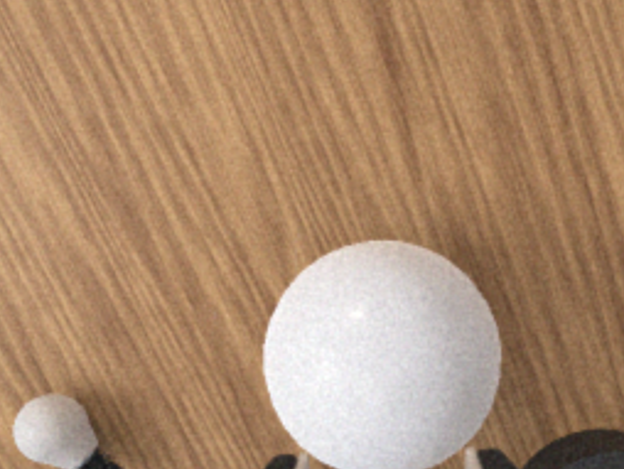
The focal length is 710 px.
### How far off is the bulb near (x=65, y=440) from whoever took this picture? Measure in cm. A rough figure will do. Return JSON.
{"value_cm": 22}

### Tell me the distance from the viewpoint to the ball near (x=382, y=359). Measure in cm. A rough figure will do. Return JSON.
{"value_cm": 16}

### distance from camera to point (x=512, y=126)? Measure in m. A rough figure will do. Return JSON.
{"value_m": 0.22}

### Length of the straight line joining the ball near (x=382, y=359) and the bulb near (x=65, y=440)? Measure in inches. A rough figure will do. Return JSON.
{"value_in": 5}

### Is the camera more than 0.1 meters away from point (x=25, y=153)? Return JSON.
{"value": true}

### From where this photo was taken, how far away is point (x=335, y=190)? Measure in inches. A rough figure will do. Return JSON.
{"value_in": 9}

